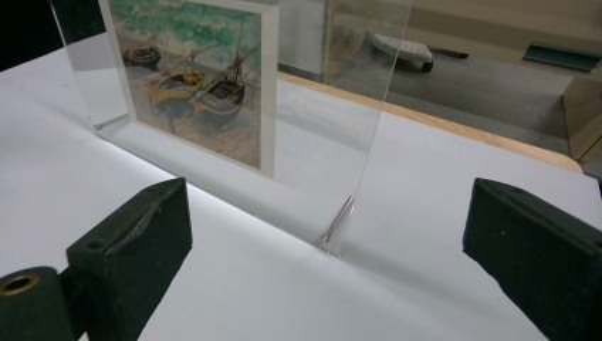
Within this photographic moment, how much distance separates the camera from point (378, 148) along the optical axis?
36.8cm

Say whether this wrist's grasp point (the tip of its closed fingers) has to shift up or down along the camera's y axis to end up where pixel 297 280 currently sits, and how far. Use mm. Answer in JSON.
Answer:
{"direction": "down", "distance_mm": 83}

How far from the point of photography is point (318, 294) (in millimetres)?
243

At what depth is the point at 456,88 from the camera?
64.13 inches

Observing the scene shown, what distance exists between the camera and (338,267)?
0.852ft

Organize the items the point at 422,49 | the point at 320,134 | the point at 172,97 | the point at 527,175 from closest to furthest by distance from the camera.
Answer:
the point at 320,134
the point at 172,97
the point at 527,175
the point at 422,49

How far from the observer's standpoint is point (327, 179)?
23.7 cm

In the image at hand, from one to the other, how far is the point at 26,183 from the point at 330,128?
1.076 feet

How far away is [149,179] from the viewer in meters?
0.327

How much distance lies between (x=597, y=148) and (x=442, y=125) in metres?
1.218

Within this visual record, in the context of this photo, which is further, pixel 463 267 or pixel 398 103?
pixel 398 103

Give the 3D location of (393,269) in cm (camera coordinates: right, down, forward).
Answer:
(7.9, 8.3, 25.9)

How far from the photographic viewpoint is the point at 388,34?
16.5 cm

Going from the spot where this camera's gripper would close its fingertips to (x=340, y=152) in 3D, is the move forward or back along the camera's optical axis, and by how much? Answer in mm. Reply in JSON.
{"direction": "forward", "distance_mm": 106}

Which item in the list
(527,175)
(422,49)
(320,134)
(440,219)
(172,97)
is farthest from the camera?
(422,49)

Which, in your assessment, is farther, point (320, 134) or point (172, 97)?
point (172, 97)

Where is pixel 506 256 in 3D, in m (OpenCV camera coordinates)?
(0.053, 0.022, 0.079)

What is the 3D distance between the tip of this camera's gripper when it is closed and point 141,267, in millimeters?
65

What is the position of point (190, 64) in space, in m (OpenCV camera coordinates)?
(-0.086, -0.083, 0.243)

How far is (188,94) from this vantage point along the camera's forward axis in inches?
10.30

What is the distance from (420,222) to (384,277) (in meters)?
0.072

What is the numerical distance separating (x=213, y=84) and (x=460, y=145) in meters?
0.297

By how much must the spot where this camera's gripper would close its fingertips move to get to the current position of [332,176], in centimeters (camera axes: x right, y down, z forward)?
(1.6, -0.1, 12.1)

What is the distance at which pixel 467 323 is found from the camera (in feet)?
0.752

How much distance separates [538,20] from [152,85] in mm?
1302

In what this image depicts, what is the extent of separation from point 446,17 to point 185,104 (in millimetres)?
1246
